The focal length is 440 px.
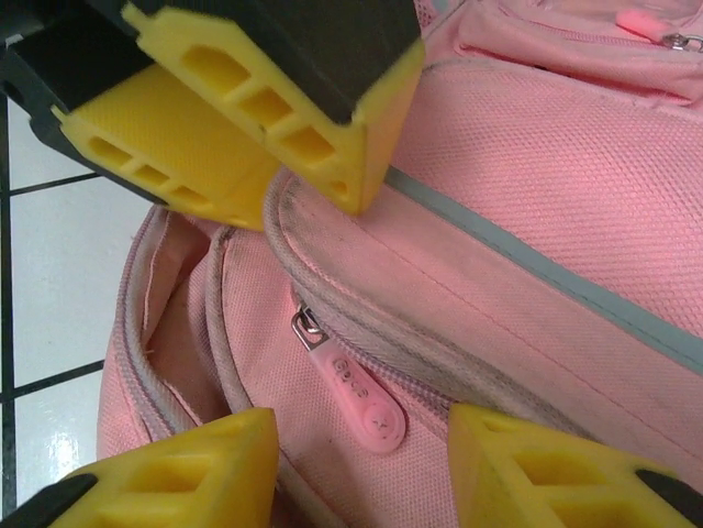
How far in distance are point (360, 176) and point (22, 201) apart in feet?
0.614

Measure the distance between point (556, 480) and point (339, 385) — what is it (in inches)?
1.96

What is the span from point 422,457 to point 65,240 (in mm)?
178

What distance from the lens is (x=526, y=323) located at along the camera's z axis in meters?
0.107

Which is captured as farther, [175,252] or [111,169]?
[175,252]

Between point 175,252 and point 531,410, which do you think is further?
point 175,252

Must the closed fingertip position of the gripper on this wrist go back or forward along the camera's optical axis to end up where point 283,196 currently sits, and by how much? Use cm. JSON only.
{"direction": "forward", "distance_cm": 3.0}

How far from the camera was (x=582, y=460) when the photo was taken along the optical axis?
68 millimetres

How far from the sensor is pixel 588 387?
0.098 m

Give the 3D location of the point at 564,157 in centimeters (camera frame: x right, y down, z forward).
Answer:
(6.6, -3.4, 13.4)

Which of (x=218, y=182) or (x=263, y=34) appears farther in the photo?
(x=218, y=182)

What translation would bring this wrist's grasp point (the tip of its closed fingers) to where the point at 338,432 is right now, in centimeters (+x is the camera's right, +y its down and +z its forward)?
(-0.5, 0.4, 0.9)

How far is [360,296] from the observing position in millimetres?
105

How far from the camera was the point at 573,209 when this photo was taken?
12.4 cm

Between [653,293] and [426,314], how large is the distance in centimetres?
6.1

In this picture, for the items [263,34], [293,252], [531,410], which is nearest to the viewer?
[263,34]

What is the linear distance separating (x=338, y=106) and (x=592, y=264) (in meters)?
0.083

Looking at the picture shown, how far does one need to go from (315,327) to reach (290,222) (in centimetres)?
2.9

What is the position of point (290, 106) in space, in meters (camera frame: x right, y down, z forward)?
(-0.011, -0.029, 0.077)

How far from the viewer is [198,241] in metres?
0.143

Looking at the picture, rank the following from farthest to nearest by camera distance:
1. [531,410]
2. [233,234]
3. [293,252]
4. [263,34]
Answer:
[233,234] → [293,252] → [531,410] → [263,34]

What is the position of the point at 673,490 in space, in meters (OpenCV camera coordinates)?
(0.044, 0.030, 0.059)

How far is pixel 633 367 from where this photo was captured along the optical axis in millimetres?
102

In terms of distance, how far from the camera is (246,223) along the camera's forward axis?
0.130m

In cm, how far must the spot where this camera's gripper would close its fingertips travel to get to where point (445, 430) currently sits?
1.9

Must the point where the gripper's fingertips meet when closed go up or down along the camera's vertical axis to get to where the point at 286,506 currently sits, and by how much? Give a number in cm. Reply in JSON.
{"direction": "down", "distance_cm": 2.1}

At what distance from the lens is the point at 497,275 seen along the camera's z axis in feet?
0.377
